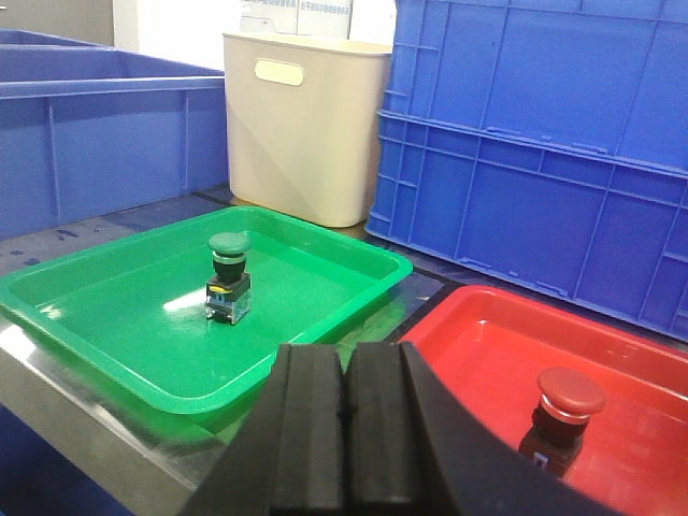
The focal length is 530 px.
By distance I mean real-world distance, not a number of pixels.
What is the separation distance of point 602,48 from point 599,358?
294 millimetres

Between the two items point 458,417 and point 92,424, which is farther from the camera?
point 92,424

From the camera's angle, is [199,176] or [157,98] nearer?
[157,98]

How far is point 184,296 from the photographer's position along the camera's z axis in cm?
52.1

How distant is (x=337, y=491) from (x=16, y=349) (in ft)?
1.318

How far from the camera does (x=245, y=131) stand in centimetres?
74.1

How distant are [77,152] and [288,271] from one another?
0.959 feet

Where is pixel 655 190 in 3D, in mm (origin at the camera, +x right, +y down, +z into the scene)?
(300, -50, 517)

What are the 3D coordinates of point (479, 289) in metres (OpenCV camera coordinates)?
(0.136, 0.048, 0.533)

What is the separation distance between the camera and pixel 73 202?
649mm

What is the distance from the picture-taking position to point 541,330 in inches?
19.98

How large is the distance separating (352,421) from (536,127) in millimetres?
541

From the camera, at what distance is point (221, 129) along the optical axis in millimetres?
813

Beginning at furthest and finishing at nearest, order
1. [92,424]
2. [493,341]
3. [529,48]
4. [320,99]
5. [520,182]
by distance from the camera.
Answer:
[320,99], [520,182], [529,48], [493,341], [92,424]

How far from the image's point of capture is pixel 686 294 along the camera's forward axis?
20.71 inches

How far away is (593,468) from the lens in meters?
0.366

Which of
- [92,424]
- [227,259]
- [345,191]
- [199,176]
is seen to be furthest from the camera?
[199,176]

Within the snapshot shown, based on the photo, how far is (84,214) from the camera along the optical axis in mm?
669

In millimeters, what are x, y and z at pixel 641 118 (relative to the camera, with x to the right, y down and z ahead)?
(284, -118, 512)

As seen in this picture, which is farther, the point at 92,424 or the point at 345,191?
the point at 345,191

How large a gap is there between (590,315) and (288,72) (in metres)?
0.455

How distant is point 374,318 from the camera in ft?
1.707

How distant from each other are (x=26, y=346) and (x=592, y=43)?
56.2 centimetres
